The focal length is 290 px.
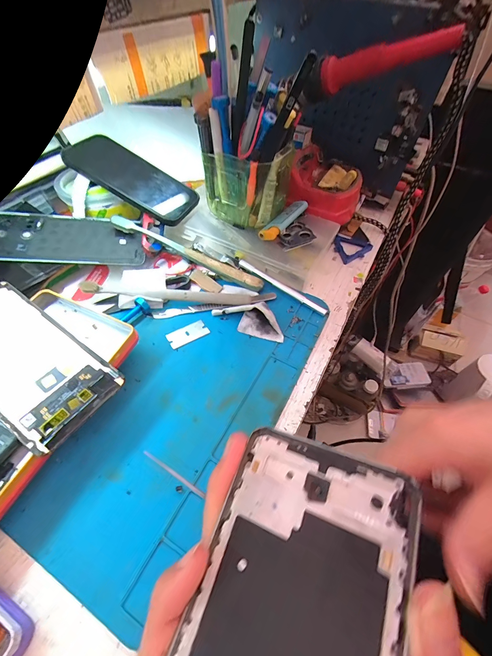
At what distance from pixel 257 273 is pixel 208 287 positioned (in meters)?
0.057

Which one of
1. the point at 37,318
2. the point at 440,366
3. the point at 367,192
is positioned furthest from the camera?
the point at 440,366

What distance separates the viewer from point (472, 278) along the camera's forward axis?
1260mm

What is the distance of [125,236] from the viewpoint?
12.79 inches

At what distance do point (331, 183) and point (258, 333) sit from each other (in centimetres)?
22.4

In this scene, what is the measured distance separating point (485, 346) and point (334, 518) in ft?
5.278

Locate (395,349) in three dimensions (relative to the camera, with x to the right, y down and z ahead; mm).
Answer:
(629, 89, 1212)

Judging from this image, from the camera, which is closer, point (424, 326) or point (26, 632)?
point (26, 632)

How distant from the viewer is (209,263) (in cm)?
31.5

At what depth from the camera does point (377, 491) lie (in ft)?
0.372

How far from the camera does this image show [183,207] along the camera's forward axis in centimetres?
34.5

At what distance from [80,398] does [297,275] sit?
23.8 cm

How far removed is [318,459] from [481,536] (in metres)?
0.104

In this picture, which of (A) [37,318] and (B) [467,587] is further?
(A) [37,318]

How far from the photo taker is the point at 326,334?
292 millimetres

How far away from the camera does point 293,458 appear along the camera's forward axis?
0.130 meters

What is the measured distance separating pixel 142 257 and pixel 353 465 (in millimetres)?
283

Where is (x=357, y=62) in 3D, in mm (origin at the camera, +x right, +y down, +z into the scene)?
(110, -262, 285)

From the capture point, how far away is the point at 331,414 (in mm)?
1097

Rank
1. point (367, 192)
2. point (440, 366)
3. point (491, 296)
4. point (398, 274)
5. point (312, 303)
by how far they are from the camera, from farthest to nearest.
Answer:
point (491, 296) > point (440, 366) > point (398, 274) > point (367, 192) > point (312, 303)

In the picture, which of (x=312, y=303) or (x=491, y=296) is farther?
(x=491, y=296)

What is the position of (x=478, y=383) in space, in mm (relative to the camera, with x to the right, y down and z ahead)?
(869, 210, 1081)

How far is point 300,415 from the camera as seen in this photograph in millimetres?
239
